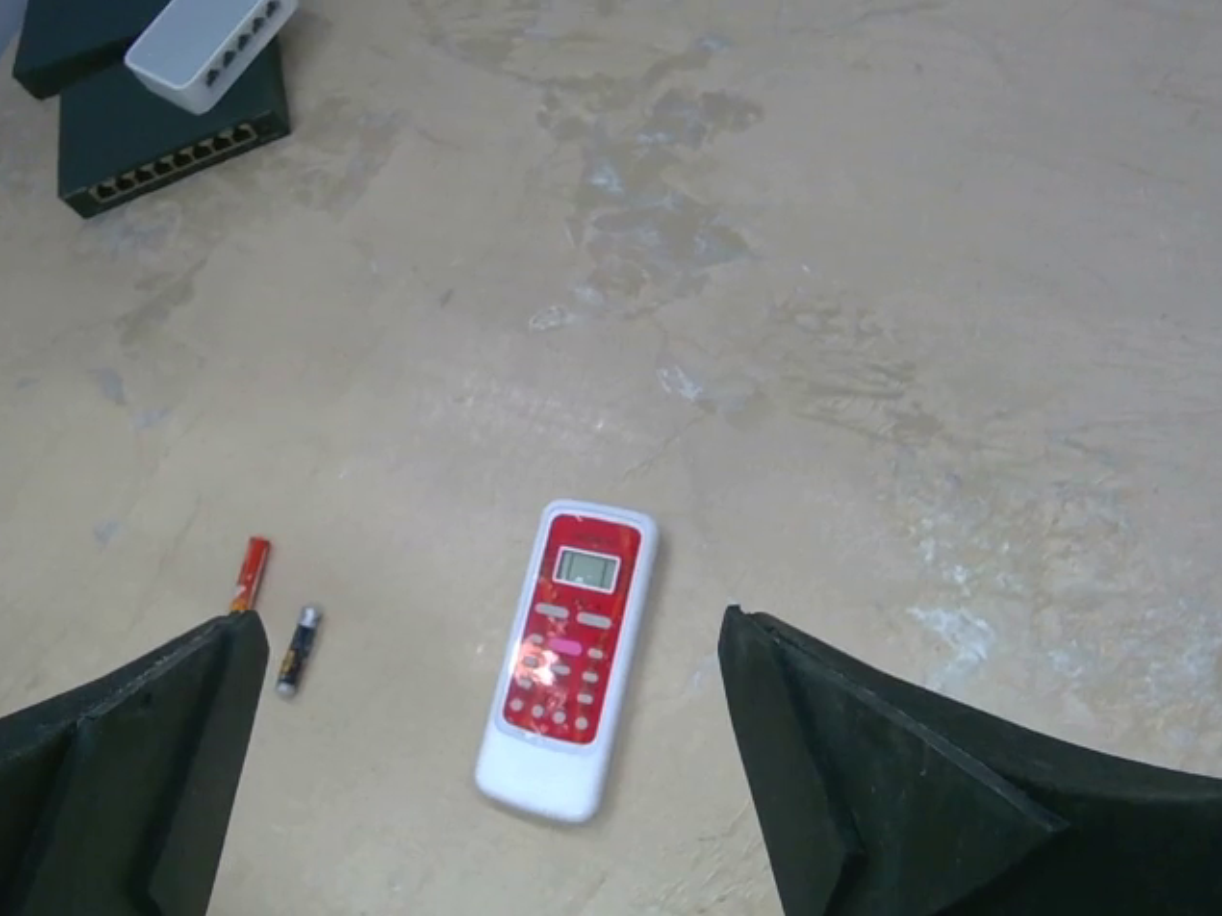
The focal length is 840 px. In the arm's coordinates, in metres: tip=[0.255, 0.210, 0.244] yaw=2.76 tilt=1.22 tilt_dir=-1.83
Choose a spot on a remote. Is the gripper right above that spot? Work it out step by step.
Remote: pixel (562, 676)
Spot straight below the gripper: (661, 727)
Gap right in the picture ≈ -0.038 m
Gap up in the picture ≈ 0.020 m
Picture right, in the arm's axes = (cos(yaw), sin(yaw)) = (cos(2.76), sin(2.76)) = (-0.928, 0.372)
Picture up, in the arm's axes = (-sin(yaw), cos(yaw)) = (-0.372, -0.928)
Move = gap right · picture right + gap up · picture up = -0.038 · (-0.928, 0.372) + 0.020 · (-0.372, -0.928) = (0.028, -0.033) m
Target = tip + move = (0.255, 0.210) + (0.028, -0.033) = (0.283, 0.177) m
Distance to move = √(0.028² + (-0.033)²) = 0.043 m
Lined up (within 0.02 m)? 0.043 ≥ 0.02, so no
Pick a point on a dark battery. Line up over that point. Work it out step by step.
Dark battery: pixel (291, 668)
Spot straight below the gripper: (661, 727)
Gap right in the picture ≈ -0.173 m
Gap up in the picture ≈ 0.030 m
Picture right, in the arm's axes = (cos(yaw), sin(yaw)) = (cos(2.76), sin(2.76)) = (-0.928, 0.372)
Picture up, in the arm's axes = (-sin(yaw), cos(yaw)) = (-0.372, -0.928)
Move = gap right · picture right + gap up · picture up = -0.173 · (-0.928, 0.372) + 0.030 · (-0.372, -0.928) = (0.149, -0.092) m
Target = tip + move = (0.255, 0.210) + (0.149, -0.092) = (0.404, 0.118) m
Distance to move = √(0.149² + (-0.092)²) = 0.175 m
Lined up already (within 0.02 m)? 0.175 ≥ 0.02, so no
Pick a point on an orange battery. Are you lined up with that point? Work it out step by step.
Orange battery: pixel (256, 553)
Spot straight below the gripper: (661, 727)
Gap right in the picture ≈ -0.198 m
Gap up in the picture ≈ 0.090 m
Picture right, in the arm's axes = (cos(yaw), sin(yaw)) = (cos(2.76), sin(2.76)) = (-0.928, 0.372)
Picture up, in the arm's axes = (-sin(yaw), cos(yaw)) = (-0.372, -0.928)
Move = gap right · picture right + gap up · picture up = -0.198 · (-0.928, 0.372) + 0.090 · (-0.372, -0.928) = (0.150, -0.157) m
Target = tip + move = (0.255, 0.210) + (0.150, -0.157) = (0.405, 0.053) m
Distance to move = √(0.150² + (-0.157)²) = 0.217 m
Lined up (within 0.02 m)? 0.217 ≥ 0.02, so no
